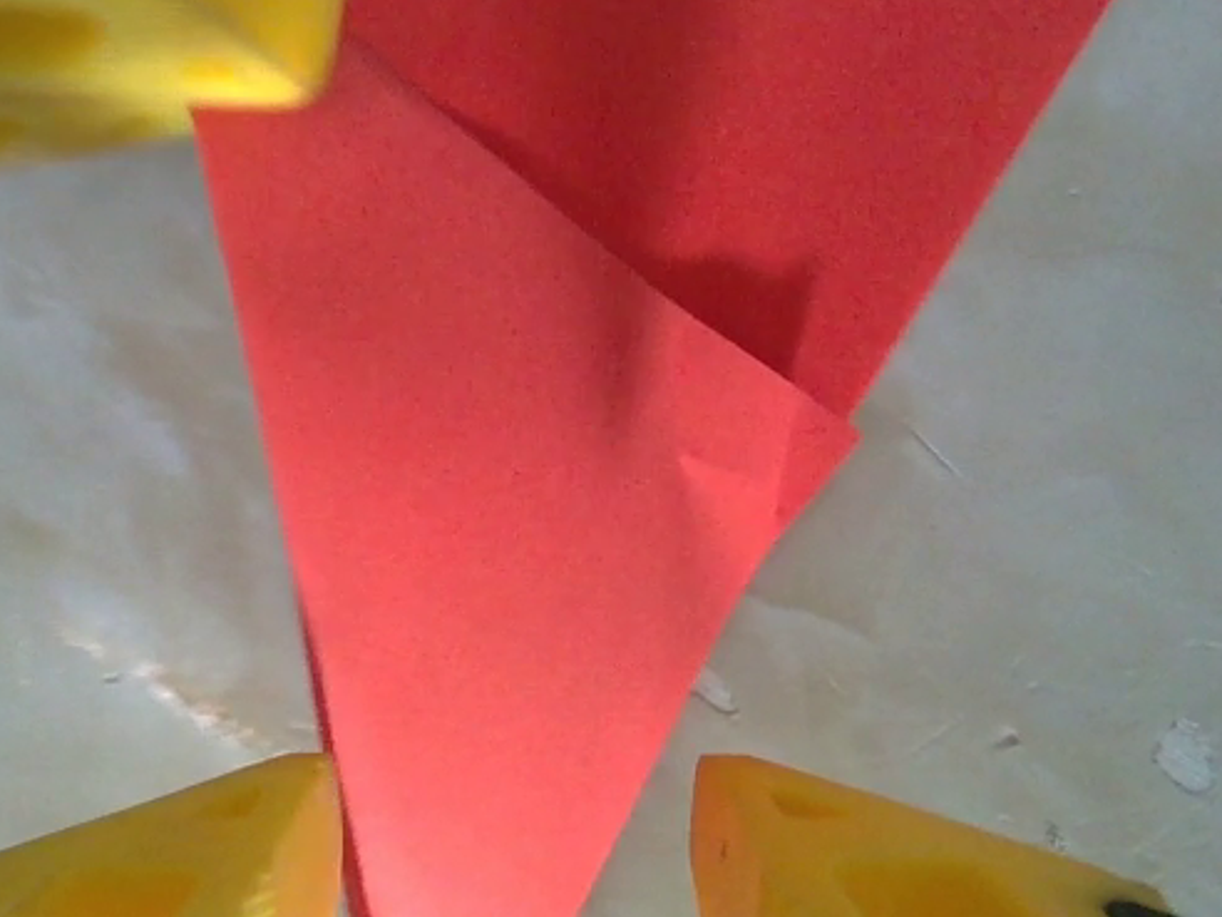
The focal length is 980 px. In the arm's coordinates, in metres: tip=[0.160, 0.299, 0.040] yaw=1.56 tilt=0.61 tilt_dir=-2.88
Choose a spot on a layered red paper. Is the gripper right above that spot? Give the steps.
Layered red paper: at (674, 113)
Going straight down, the gripper lands at: (555, 752)
Offset right in the picture ≈ 0.016 m
Offset up in the picture ≈ 0.080 m
Picture right, in the arm's axes = (cos(yaw), sin(yaw)) = (cos(1.56), sin(1.56)) = (0.011, 1.000)
Picture up, in the arm's axes = (-sin(yaw), cos(yaw)) = (-1.000, 0.011)
Move = offset right × picture right + offset up × picture up = 0.016 × (0.011, 1.000) + 0.080 × (-1.000, 0.011) = (-0.080, 0.017) m
Target = tip + move = (0.160, 0.299) + (-0.080, 0.017) = (0.080, 0.316) m
Length of the move = √((-0.080)² + 0.017²) = 0.082 m
Lined up (within 0.02 m)? 0.082 ≥ 0.02, so no
